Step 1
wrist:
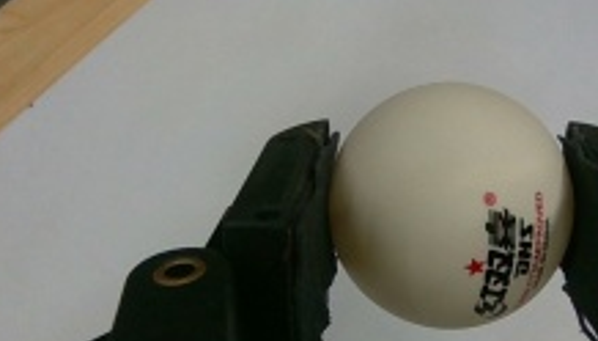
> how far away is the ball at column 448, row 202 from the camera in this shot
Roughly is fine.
Approximately 0.07 metres.
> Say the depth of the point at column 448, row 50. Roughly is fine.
Approximately 0.33 metres.
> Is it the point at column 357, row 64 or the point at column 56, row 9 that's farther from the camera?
The point at column 56, row 9.
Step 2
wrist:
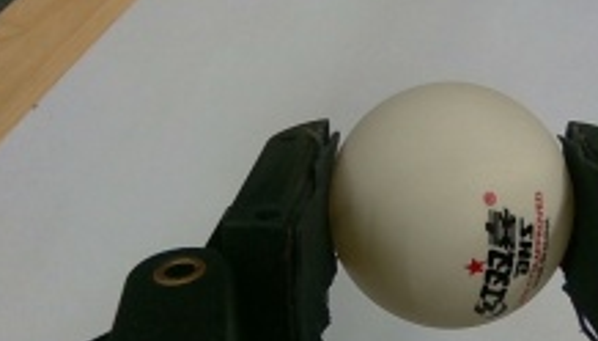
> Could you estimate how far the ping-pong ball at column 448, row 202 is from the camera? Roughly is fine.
Approximately 0.07 metres.
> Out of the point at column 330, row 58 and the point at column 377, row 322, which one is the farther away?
The point at column 330, row 58.
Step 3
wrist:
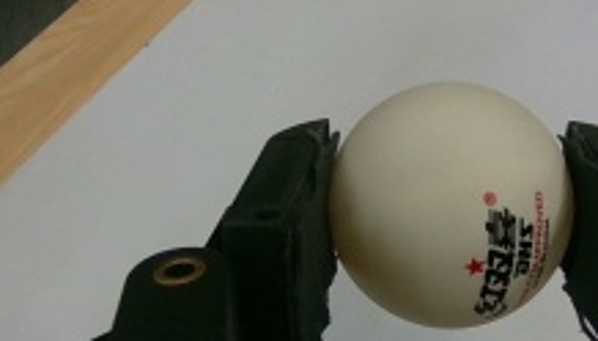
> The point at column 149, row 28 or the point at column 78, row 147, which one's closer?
The point at column 78, row 147.
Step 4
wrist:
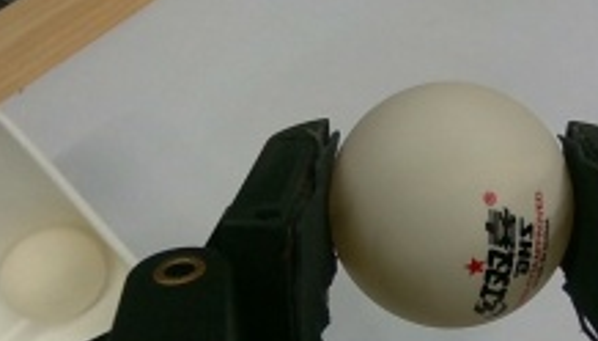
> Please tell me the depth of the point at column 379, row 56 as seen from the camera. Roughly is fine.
Approximately 0.34 metres.
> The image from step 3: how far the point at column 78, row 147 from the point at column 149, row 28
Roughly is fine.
Approximately 0.11 metres.
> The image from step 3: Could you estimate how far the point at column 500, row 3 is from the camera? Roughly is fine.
Approximately 0.36 metres.
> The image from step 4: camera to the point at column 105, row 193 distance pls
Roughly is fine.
Approximately 0.32 metres.
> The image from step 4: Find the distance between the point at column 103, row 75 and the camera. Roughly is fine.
Approximately 0.36 metres.
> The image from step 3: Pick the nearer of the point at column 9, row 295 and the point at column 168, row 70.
The point at column 9, row 295.
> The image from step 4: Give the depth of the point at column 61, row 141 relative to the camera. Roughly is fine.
Approximately 0.34 metres.
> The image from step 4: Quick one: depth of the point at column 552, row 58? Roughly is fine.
Approximately 0.32 metres.
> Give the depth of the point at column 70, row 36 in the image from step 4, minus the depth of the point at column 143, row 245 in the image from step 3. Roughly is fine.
0.08 metres.
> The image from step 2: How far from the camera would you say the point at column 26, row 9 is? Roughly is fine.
Approximately 0.43 metres.
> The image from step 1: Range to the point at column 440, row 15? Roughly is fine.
Approximately 0.34 metres.
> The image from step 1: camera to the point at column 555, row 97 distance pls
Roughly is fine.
Approximately 0.30 metres.
